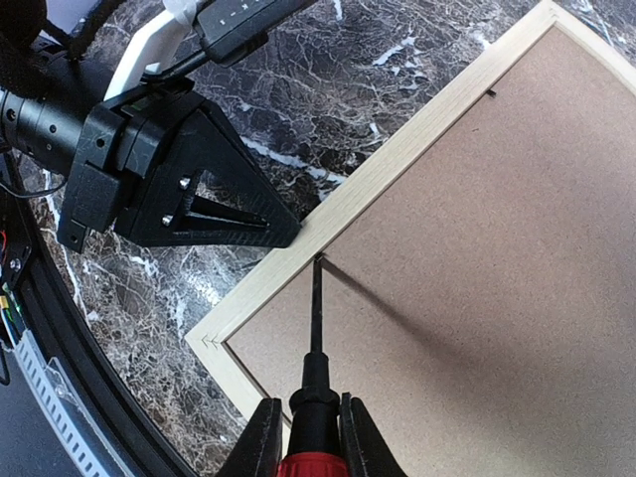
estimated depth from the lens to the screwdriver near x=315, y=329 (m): 0.126
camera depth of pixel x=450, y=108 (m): 0.187
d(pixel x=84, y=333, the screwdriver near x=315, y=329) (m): 0.224
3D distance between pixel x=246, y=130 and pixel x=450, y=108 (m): 0.136
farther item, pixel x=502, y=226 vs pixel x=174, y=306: pixel x=174, y=306
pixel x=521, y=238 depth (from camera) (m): 0.166
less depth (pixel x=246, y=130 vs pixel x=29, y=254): pixel x=246, y=130
